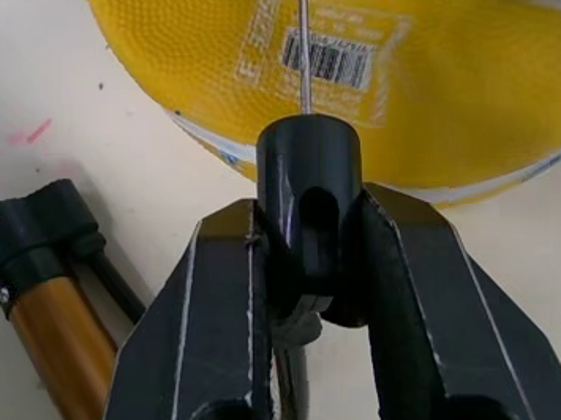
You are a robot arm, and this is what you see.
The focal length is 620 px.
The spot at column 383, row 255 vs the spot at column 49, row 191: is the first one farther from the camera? no
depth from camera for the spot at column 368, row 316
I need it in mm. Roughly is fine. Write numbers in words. eighty-nine millimetres
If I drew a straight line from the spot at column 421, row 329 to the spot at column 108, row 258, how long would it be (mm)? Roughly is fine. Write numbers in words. one hundred ninety-two millimetres
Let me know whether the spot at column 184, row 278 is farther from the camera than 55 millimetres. yes
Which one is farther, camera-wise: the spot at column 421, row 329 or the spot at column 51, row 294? the spot at column 51, row 294
